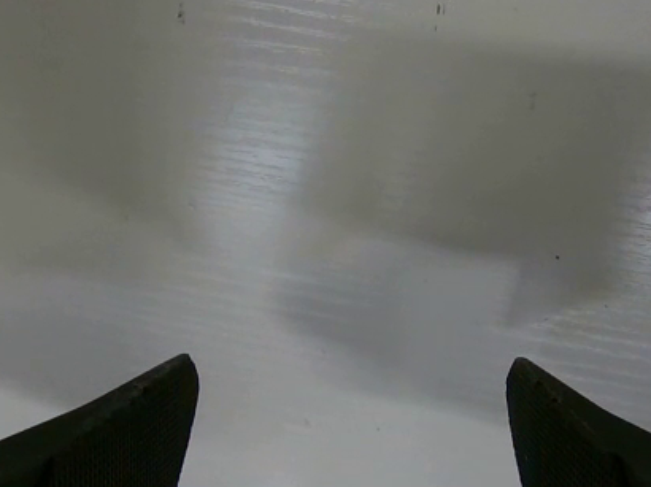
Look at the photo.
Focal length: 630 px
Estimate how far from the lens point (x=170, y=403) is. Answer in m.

0.131 meters.

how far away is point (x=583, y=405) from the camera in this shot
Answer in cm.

10.4 centimeters.

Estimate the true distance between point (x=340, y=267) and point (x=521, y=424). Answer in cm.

6.0 centimeters.

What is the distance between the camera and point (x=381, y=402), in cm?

18.3 centimeters.

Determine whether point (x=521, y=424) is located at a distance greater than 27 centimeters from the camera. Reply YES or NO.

NO.

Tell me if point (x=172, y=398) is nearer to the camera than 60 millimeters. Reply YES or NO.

NO.

